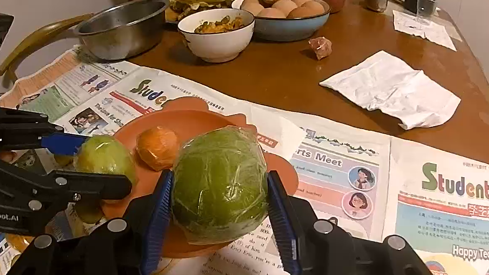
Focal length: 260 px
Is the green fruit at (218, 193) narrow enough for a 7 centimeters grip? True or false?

true

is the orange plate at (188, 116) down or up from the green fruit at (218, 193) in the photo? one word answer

up

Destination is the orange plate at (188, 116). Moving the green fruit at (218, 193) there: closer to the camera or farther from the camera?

farther

